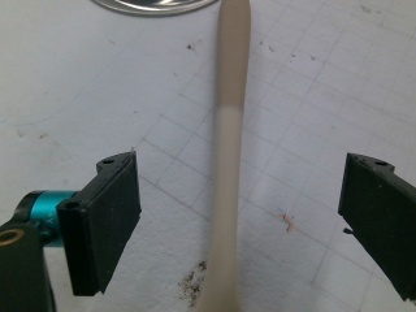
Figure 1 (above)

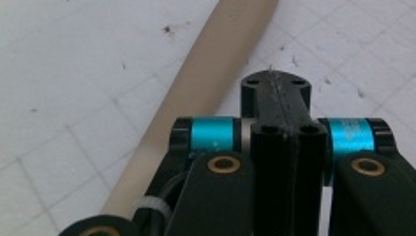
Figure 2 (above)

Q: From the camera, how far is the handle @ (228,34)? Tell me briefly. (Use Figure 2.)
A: Around 15.6 centimetres.
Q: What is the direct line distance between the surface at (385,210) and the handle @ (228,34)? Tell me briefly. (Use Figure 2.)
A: I get 11.3 centimetres.
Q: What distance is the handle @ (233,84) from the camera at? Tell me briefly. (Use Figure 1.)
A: It's 18.2 centimetres away.
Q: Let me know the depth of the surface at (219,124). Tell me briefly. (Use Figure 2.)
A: Maybe 8.0 centimetres.
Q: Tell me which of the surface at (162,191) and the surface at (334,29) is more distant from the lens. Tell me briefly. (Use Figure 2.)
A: I'd go with the surface at (334,29).
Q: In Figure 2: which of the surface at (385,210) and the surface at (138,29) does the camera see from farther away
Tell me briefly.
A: That would be the surface at (138,29).
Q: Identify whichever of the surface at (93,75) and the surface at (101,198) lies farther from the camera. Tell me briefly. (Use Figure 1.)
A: The surface at (93,75) is further away.
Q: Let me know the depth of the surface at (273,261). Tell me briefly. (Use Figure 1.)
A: The surface at (273,261) sits about 14.2 centimetres away.
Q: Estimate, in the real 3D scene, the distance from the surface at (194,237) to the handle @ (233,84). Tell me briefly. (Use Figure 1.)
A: roughly 9.8 centimetres
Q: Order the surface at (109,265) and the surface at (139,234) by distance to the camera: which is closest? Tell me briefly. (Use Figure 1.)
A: The surface at (109,265) is the nearer one.
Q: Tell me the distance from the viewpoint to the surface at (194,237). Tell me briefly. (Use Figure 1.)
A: It's about 14.7 centimetres away.
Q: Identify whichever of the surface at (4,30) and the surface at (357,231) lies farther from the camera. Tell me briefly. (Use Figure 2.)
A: Looks like the surface at (4,30).
